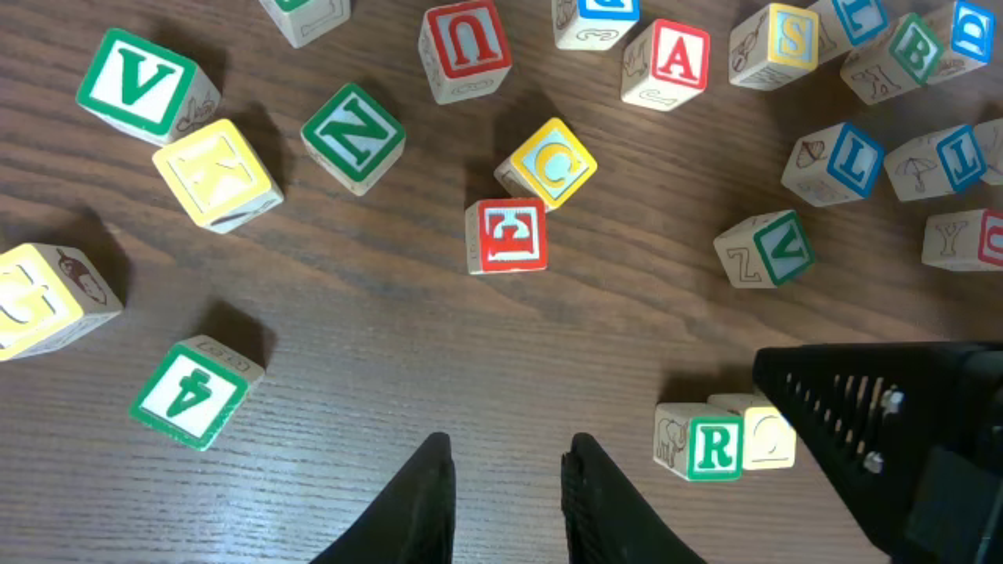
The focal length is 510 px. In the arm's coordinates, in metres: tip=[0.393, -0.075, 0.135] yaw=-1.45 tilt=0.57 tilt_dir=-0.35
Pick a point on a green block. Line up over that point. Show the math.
Green block: pixel (204, 381)
Spot straight below the gripper: (414, 368)
Error right in the image ≈ -0.079 m
Error up in the image ≈ -0.001 m
Image right, in the arm's axes = (cos(yaw), sin(yaw)) = (cos(-1.45), sin(-1.45)) = (0.121, -0.993)
Image up, in the arm's axes = (-sin(yaw), cos(yaw)) = (0.993, 0.121)
Move = error right × image right + error up × image up = -0.079 × (0.121, -0.993) + (-0.001) × (0.993, 0.121) = (-0.011, 0.078) m
Goal = tip + move = (0.393, -0.075) + (-0.011, 0.078) = (0.382, 0.003) m
Distance to move = √((-0.011)² + 0.078²) = 0.079 m
Lined up already (within 0.02 m)? 0.079 ≥ 0.02, so no
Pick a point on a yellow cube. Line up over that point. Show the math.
Yellow cube: pixel (549, 169)
Spot straight below the gripper: (414, 368)
Error right in the image ≈ 0.052 m
Error up in the image ≈ 0.086 m
Image right, in the arm's axes = (cos(yaw), sin(yaw)) = (cos(-1.45), sin(-1.45)) = (0.121, -0.993)
Image up, in the arm's axes = (-sin(yaw), cos(yaw)) = (0.993, 0.121)
Move = error right × image right + error up × image up = 0.052 × (0.121, -0.993) + 0.086 × (0.993, 0.121) = (0.092, -0.041) m
Goal = tip + move = (0.393, -0.075) + (0.092, -0.041) = (0.485, -0.116) m
Distance to move = √(0.092² + (-0.041)²) = 0.101 m
Lined up already (within 0.02 m)? 0.101 ≥ 0.02, so no
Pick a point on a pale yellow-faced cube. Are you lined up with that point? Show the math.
Pale yellow-faced cube: pixel (221, 182)
Spot straight below the gripper: (414, 368)
Error right in the image ≈ -0.074 m
Error up in the image ≈ 0.071 m
Image right, in the arm's axes = (cos(yaw), sin(yaw)) = (cos(-1.45), sin(-1.45)) = (0.121, -0.993)
Image up, in the arm's axes = (-sin(yaw), cos(yaw)) = (0.993, 0.121)
Move = error right × image right + error up × image up = -0.074 × (0.121, -0.993) + 0.071 × (0.993, 0.121) = (0.062, 0.082) m
Goal = tip + move = (0.393, -0.075) + (0.062, 0.082) = (0.455, 0.007) m
Distance to move = √(0.062² + 0.082²) = 0.103 m
Lined up (within 0.02 m)? 0.103 ≥ 0.02, so no
